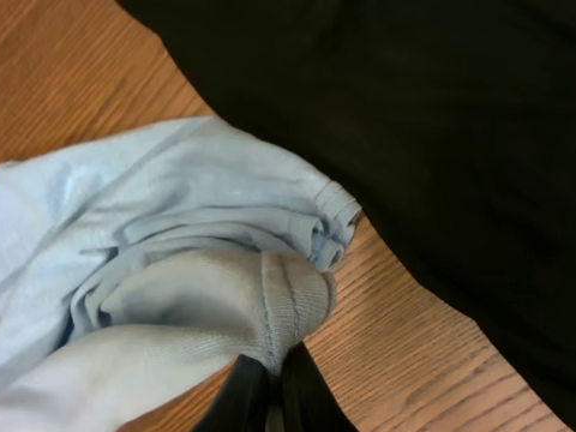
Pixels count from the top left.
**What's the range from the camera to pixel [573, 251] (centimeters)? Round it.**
That's 21 cm.

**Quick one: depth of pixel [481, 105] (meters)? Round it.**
Maybe 0.21 m.

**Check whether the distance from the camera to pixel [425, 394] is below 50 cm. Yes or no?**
Yes

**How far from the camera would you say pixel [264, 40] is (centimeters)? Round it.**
Looks like 23 cm.

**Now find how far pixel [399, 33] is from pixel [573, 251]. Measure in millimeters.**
Best guess: 147 mm.

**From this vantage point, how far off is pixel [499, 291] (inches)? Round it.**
9 in from the camera.

